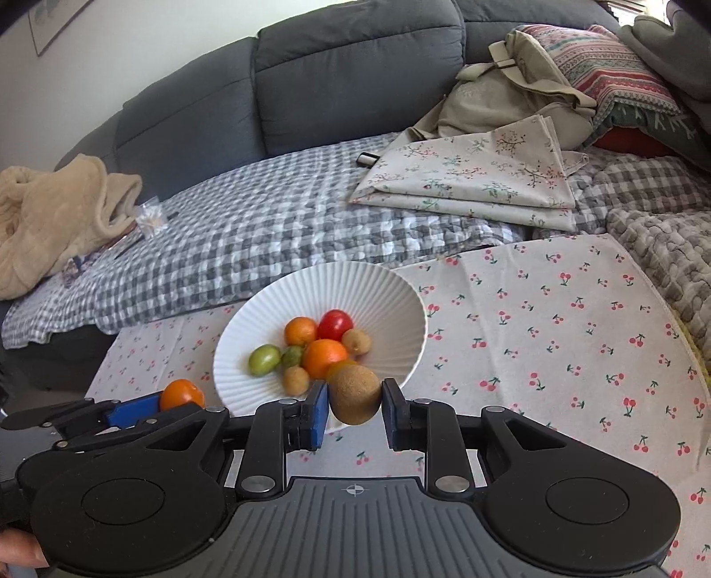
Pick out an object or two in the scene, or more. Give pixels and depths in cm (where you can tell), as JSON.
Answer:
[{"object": "brown kiwi", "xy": [354, 394], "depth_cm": 13.0}, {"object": "beige blanket", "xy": [53, 213]}]

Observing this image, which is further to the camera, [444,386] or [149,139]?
[149,139]

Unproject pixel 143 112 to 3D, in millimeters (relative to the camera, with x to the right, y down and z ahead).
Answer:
(-744, -683, 832)

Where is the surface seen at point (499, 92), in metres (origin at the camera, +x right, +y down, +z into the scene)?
(0.279, -0.419, 0.505)

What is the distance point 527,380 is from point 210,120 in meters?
0.999

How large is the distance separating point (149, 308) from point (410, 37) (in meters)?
0.845

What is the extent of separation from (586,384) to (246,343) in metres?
0.337

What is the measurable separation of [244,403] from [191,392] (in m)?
0.071

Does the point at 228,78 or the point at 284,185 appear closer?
the point at 284,185

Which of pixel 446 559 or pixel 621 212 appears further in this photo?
pixel 621 212

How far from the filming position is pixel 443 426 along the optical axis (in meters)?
0.081

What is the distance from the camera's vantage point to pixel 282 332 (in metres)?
0.361

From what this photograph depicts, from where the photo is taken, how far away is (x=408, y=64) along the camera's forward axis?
2.107 feet

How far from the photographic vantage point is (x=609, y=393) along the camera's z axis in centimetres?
21.3

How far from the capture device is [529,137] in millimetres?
410

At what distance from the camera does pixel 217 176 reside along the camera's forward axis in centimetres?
82.4

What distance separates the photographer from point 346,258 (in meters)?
0.414

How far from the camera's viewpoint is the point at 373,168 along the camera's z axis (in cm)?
49.5
